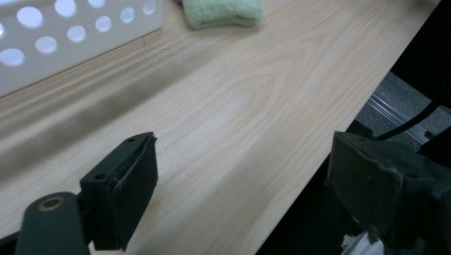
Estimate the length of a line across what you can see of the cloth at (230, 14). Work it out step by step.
Physical size ≈ 5.8 cm
Edge pixels: (185, 14), (261, 14)
Size in pixels = 261 - 185 = 76 px
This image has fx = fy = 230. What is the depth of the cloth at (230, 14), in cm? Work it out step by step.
Depth = focal length · physical size / size in pixels = 230 · 5.8 / 76 = 17.6 cm
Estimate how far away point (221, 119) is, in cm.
13.9
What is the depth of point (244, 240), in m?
0.11
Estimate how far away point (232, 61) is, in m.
0.16
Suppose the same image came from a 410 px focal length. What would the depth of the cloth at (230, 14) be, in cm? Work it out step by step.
Depth = focal length · physical size / size in pixels = 410 · 5.8 / 76 = 31.3 cm
